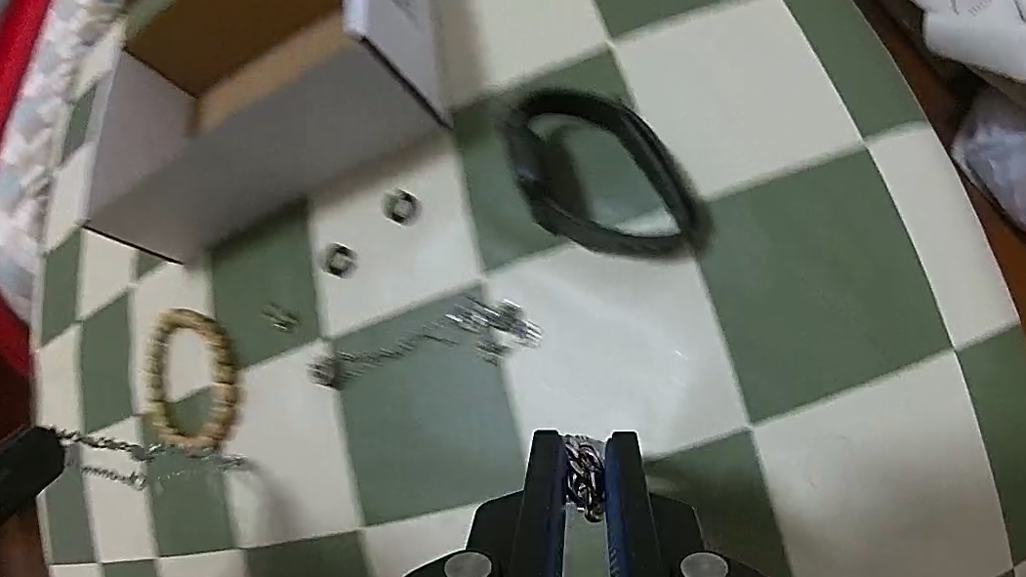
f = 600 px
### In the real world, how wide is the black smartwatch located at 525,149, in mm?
About 51mm.

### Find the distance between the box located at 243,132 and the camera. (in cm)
About 20.2cm.

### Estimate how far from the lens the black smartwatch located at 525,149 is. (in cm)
About 19.7cm.

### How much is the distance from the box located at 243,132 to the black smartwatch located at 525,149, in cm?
About 11.5cm.

